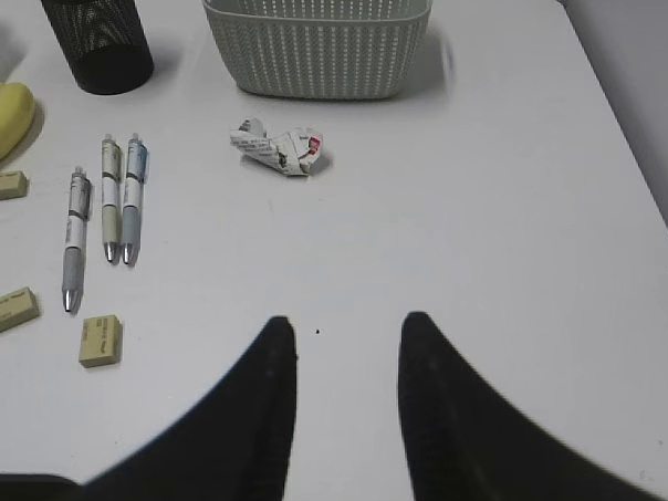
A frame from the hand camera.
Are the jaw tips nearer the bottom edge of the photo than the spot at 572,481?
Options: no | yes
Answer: no
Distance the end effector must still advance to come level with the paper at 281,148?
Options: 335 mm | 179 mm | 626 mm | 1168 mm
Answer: 335 mm
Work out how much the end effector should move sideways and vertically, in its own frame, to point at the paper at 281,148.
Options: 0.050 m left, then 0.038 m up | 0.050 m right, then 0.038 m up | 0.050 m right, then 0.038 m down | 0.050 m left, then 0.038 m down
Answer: 0.050 m left, then 0.038 m down
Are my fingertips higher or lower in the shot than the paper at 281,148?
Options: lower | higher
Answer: lower
